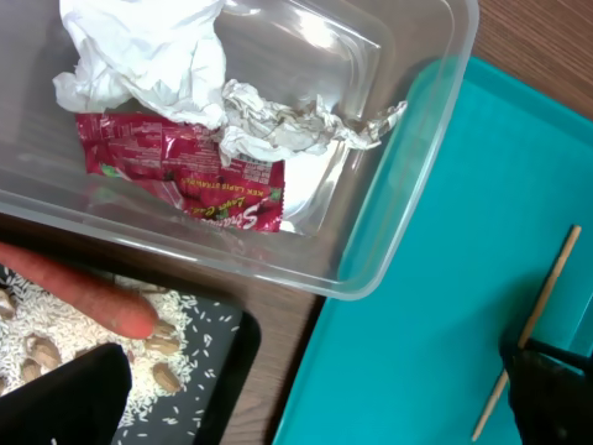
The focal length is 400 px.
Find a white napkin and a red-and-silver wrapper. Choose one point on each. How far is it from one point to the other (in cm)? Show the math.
White napkin: at (147, 50), depth ≈ 23.9 cm
Red-and-silver wrapper: at (192, 186), depth ≈ 26.9 cm
Difference across the image ≈ 8.1 cm
Depth difference = 26.9 - 23.9 = 3.0 cm
Distance = √(difference across the image² + depth difference²) = √(8.1² + 3.0²) = 8.6 cm
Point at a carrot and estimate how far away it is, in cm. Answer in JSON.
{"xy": [72, 291], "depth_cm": 26.1}
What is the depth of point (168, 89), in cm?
24.7
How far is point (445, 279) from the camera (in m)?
0.367
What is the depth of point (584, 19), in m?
0.355
